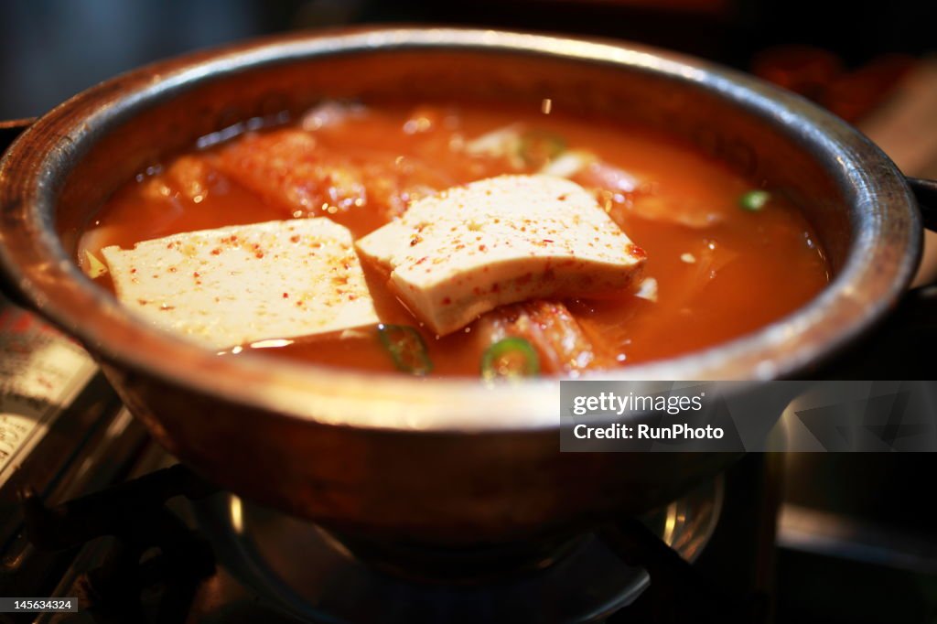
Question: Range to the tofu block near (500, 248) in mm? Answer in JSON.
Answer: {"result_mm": 259}

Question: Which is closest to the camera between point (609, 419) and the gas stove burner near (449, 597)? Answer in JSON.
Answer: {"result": "point (609, 419)"}

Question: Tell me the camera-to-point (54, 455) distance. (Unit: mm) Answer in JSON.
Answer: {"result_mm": 281}

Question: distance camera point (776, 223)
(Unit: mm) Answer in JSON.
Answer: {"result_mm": 308}

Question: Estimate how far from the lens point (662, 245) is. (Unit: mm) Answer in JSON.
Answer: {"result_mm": 305}

